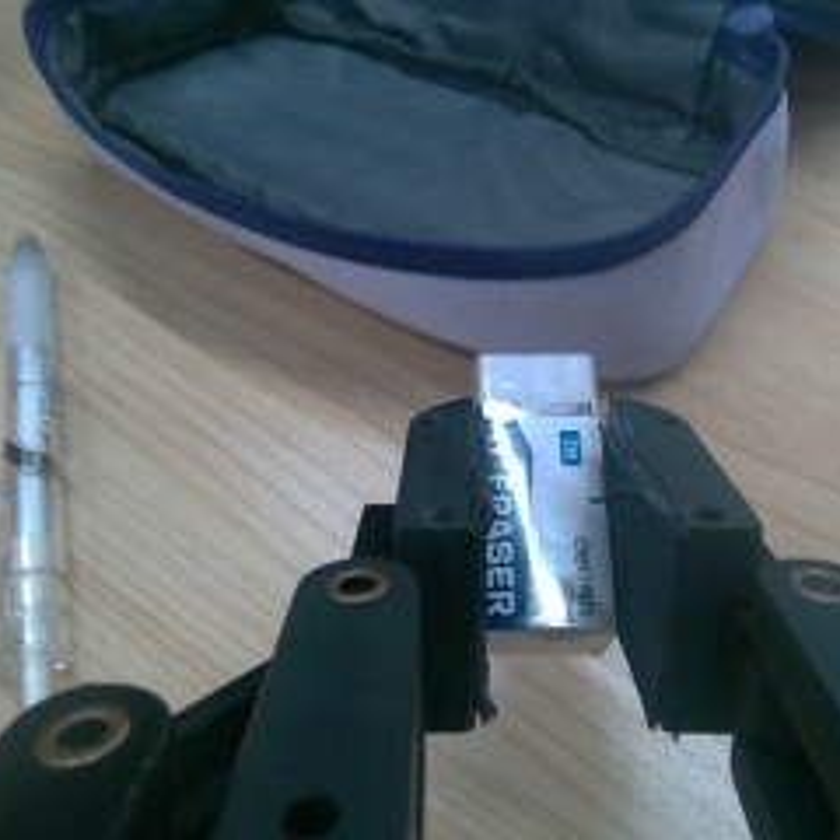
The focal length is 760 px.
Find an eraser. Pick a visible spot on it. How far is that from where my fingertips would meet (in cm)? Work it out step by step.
Where the fingertips would meet: pixel (538, 463), depth ≈ 11.2 cm
Eraser: pixel (537, 509), depth ≈ 8.9 cm
Ahead = object depth − fingertip depth = 8.9 − 11.2 = -2.3 cm
Right of the fingertips ≈ -0.2 cm
Down from the fingertips ≈ 0.4 cm
Straight-line distance = √(ahead² + right² + down²) = √((-2.3)² + (-0.2)² + 0.4²) = 2.3 cm
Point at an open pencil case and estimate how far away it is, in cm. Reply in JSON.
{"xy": [649, 288], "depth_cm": 15.2}
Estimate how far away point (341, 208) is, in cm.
21.1
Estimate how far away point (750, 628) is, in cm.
6.8
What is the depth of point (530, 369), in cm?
9.9
